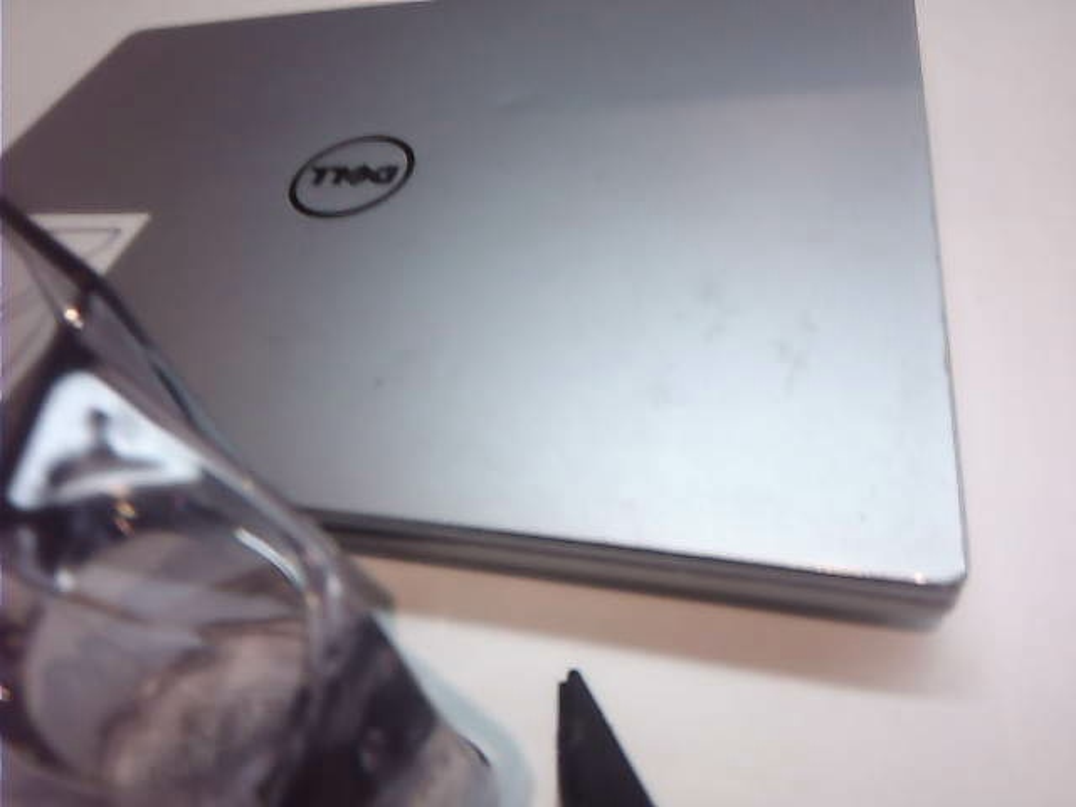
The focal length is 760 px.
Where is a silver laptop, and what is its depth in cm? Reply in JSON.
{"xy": [550, 286], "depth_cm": 18.8}
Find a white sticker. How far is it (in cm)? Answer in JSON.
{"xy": [98, 236], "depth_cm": 24.2}
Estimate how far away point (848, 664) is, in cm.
14.0
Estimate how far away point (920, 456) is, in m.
0.140
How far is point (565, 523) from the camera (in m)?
0.147
